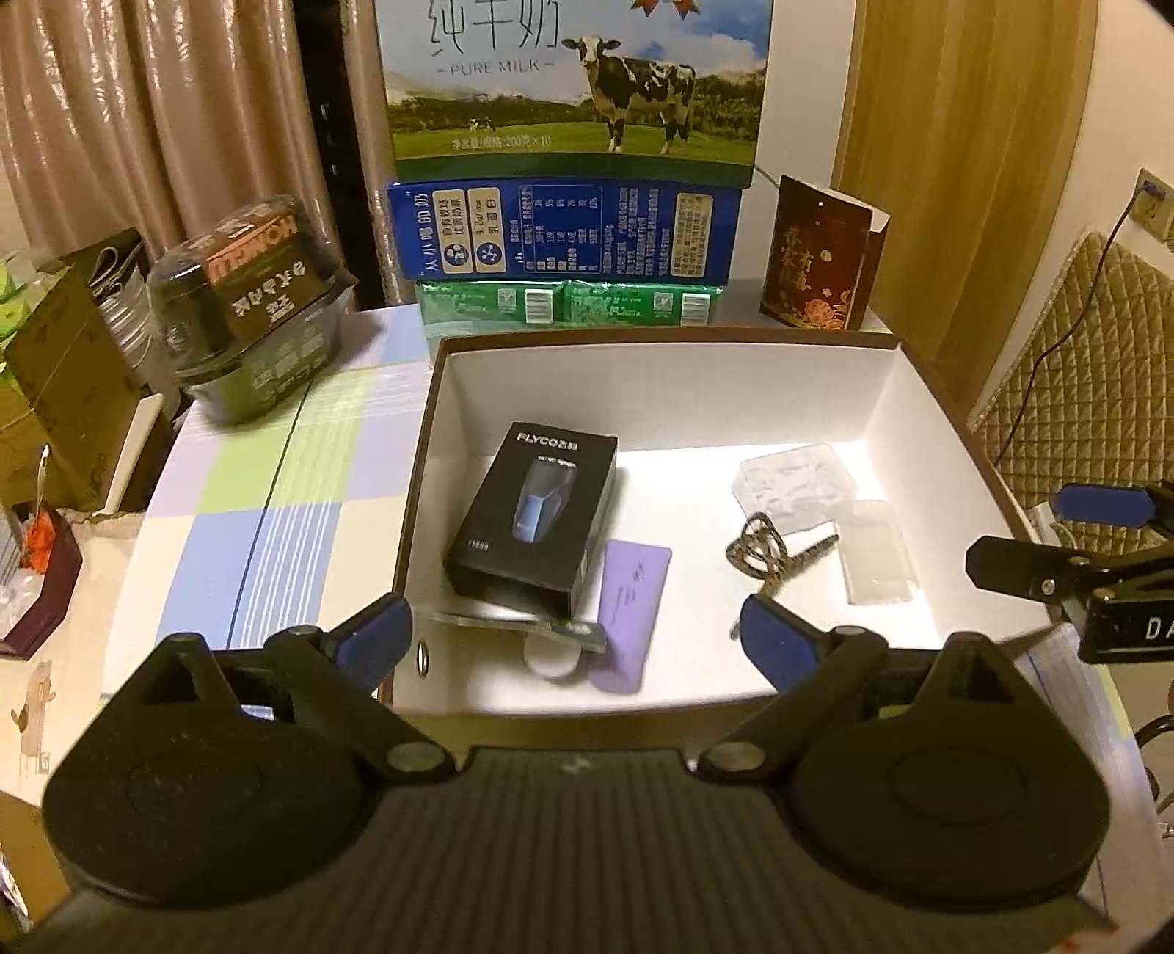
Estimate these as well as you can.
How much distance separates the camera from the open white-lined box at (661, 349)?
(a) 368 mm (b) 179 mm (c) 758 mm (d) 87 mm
a
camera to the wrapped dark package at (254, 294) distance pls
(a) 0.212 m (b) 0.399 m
b
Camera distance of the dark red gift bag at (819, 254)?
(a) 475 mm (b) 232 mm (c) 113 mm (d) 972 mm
a
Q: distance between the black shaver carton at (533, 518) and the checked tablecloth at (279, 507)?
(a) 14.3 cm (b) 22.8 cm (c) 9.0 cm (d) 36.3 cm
b
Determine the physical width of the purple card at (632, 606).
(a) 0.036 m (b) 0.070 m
a
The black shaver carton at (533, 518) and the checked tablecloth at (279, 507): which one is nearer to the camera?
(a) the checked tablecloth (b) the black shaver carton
b
